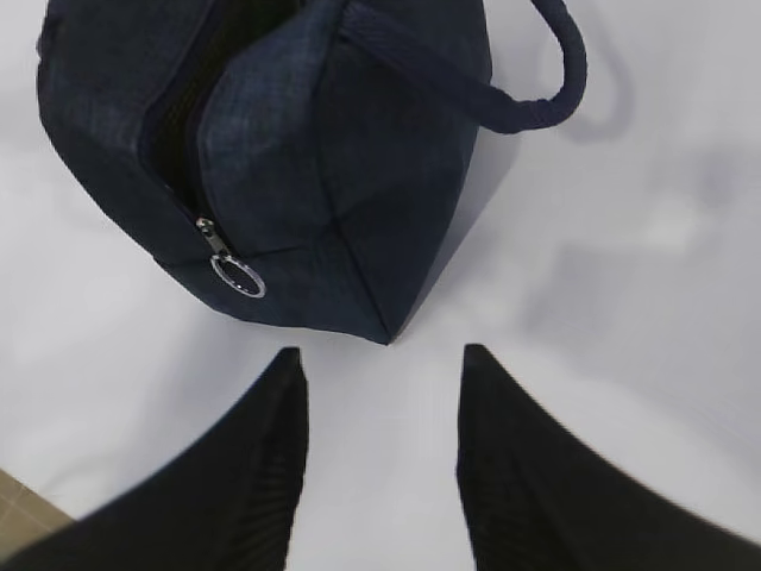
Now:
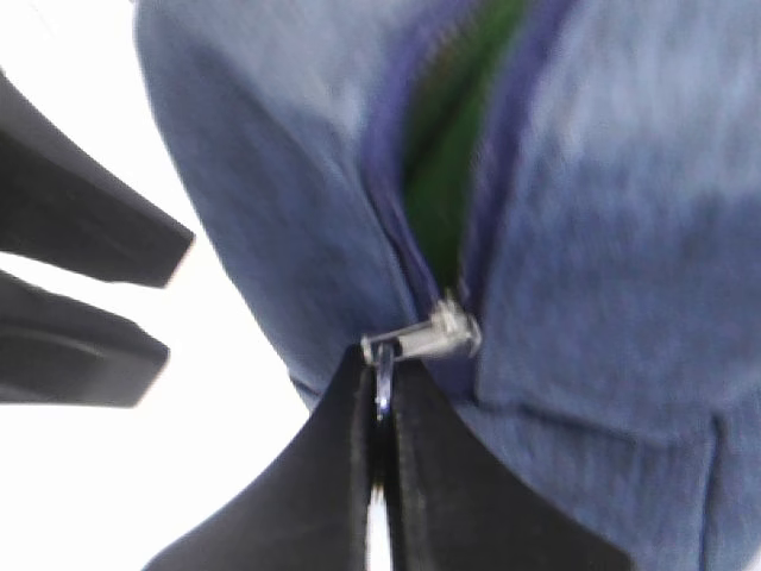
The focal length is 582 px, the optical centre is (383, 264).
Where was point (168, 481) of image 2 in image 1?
[126, 363]
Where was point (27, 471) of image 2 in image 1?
[33, 380]
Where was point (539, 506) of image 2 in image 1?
on the gripper
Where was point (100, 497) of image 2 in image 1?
[85, 382]
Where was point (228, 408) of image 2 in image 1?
[156, 317]
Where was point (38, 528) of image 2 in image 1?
[49, 408]
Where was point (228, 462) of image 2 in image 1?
[161, 345]
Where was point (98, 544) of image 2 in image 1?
[90, 405]
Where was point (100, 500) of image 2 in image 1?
[86, 383]
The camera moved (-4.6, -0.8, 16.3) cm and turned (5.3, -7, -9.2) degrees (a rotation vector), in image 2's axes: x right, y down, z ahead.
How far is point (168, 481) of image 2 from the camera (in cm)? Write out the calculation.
Same point in image 1: (126, 363)
Lens distortion: small
Corrected for the turn = (126, 363) rotated by (-5.3, 7, 9.2) degrees = (187, 377)
Shift in y = 377 − 481 = -104 px
Pixels from centre = 377 − 264 = 113 px
Depth = (focal length × move down − pixels from centre × move ahead) ÷ shift = (582 × (-0.8) − 113 × 16.3) ÷ (-104) = (-465.6 − 1841.9) ÷ (-104) = -2307.5 ÷ (-104) = 22.2 cm
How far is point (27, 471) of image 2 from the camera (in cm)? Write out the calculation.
Same point in image 1: (33, 380)
Lens distortion: small
Corrected for the turn = (33, 380) rotated by (-5.3, 7, 9.2) degrees = (101, 378)
Shift in y = 378 − 471 = -93 px
Pixels from centre = 378 − 264 = 114 px
Depth = (focal length × move down − pixels from centre × move ahead) ÷ shift = (582 × (-0.8) − 114 × 16.3) ÷ (-93) = (-465.6 − 1858.2) ÷ (-93) = -2323.8 ÷ (-93) = 25.0 cm
